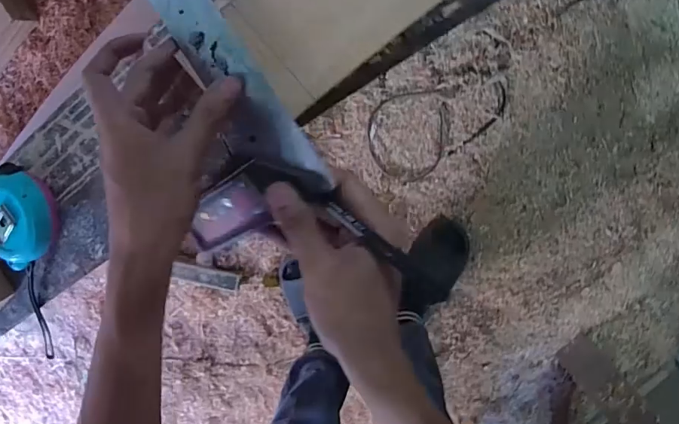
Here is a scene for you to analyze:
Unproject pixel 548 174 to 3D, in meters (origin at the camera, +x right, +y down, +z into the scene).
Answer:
(0.433, -0.072, 0.890)

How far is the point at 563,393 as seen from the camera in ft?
3.212

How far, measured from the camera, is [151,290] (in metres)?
0.248

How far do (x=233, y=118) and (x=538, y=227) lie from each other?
2.648 ft

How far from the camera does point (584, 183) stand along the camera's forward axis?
88.4 cm

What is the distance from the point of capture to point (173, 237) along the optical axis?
0.248 meters

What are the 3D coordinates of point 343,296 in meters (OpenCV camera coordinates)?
(0.003, 0.049, 0.263)

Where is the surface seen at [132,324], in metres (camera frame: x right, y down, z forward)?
(-0.115, 0.065, 0.237)

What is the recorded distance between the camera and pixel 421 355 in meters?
0.803

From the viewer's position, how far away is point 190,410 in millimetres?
1103

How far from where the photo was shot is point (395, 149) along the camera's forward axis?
2.951ft

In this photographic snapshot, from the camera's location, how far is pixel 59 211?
13.61 inches

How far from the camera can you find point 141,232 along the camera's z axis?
0.769ft
